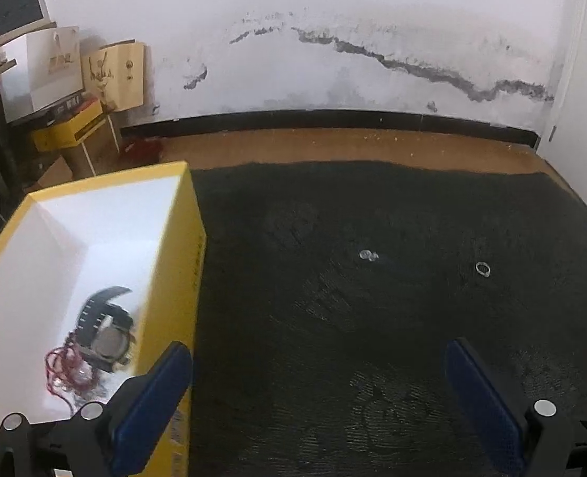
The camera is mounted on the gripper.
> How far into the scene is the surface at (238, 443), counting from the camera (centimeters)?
22.0 cm
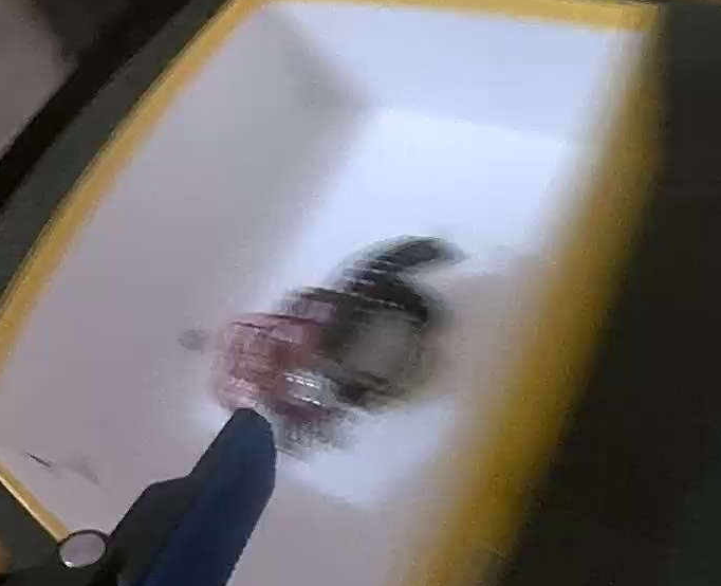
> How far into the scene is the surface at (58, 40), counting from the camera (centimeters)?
122.0 cm
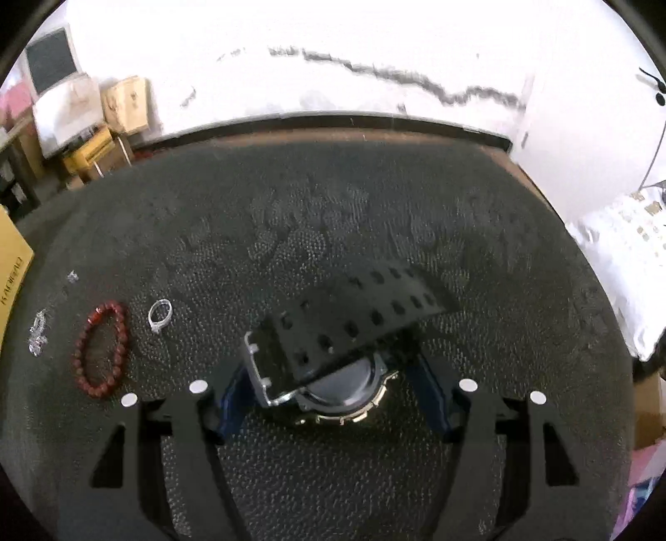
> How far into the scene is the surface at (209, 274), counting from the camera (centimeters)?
13.7 cm
